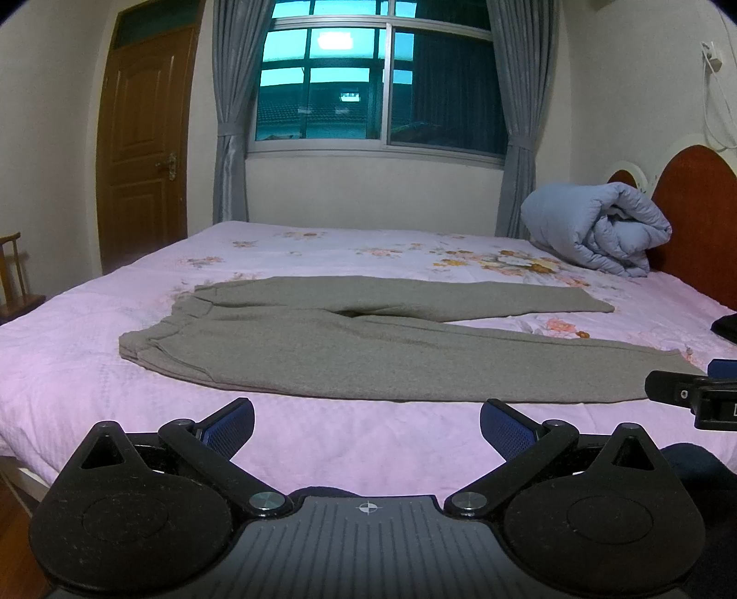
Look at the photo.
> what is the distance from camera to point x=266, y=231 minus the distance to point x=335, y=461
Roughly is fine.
Roughly 1096 millimetres
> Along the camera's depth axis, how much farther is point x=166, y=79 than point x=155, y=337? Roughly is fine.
Roughly 1113 millimetres
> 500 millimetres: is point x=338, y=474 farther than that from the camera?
No
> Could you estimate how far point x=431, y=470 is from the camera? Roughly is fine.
Roughly 249 millimetres
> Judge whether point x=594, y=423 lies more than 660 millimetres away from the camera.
No
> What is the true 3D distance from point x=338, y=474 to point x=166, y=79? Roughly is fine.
Roughly 2456 millimetres
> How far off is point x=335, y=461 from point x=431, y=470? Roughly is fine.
Roughly 76 millimetres
